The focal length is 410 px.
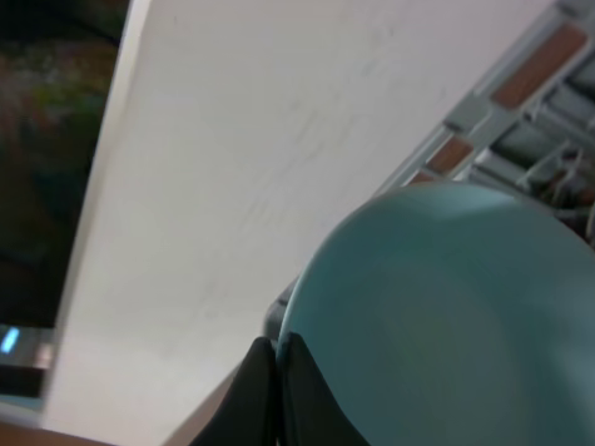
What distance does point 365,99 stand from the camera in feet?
1.474

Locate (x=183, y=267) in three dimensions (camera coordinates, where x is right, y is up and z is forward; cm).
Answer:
(-18.5, -7.2, 64.7)

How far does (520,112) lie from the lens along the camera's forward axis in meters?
0.305

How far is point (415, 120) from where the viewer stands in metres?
0.463

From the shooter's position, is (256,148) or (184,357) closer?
(256,148)

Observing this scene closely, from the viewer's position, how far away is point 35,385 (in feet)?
3.491

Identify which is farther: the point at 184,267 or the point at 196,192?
the point at 184,267

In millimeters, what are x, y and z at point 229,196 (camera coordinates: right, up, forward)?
(-92, 36, 546)

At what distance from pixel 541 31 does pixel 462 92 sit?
173 mm

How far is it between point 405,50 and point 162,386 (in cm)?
87.3

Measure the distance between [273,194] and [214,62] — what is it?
184mm

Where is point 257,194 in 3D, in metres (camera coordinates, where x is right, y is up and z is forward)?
(-0.054, 0.038, 0.542)

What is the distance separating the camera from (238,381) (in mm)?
70

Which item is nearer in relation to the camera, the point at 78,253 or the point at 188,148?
the point at 188,148

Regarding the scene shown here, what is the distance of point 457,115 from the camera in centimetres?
31.4

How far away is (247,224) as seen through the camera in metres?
0.579

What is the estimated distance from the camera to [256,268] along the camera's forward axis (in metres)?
0.640

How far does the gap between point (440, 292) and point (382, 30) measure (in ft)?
1.102

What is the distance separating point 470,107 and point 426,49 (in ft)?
0.448

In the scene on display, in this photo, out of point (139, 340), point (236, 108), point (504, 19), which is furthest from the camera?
point (139, 340)

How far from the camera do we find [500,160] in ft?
1.082

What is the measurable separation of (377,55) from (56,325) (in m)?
0.791

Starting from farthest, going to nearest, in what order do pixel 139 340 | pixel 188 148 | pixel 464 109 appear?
1. pixel 139 340
2. pixel 188 148
3. pixel 464 109
